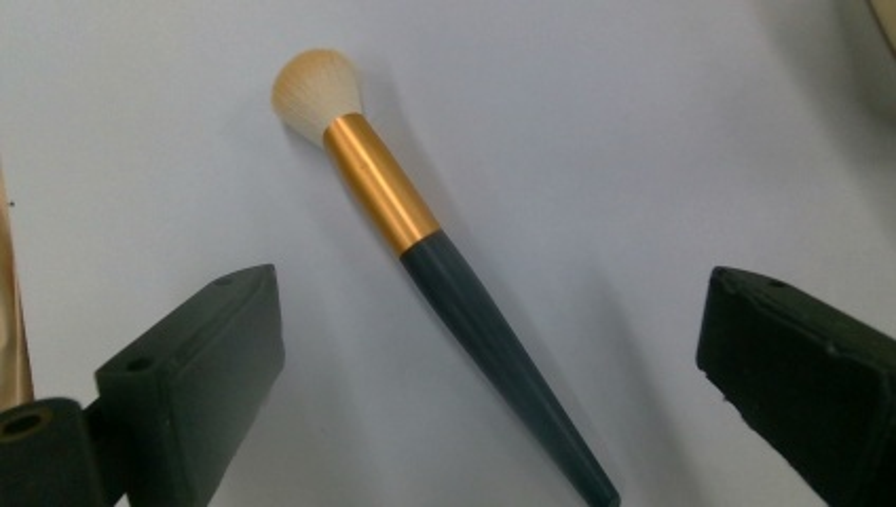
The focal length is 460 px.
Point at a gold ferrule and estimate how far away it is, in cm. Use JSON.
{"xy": [377, 182], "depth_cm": 13.9}
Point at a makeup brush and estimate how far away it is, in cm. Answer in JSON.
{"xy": [315, 100], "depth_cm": 13.9}
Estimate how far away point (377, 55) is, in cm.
16.4
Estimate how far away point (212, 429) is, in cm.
6.7
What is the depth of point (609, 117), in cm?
15.0
